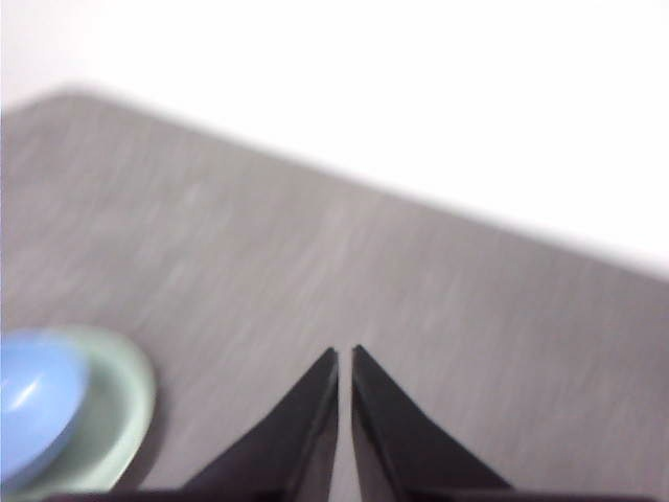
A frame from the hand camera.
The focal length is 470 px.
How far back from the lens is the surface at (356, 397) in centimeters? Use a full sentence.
The photo places the surface at (356, 397) at a depth of 10.2 cm.
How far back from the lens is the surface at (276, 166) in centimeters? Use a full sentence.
The photo places the surface at (276, 166) at a depth of 82.9 cm.
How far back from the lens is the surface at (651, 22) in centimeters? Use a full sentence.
The photo places the surface at (651, 22) at a depth of 59.7 cm.
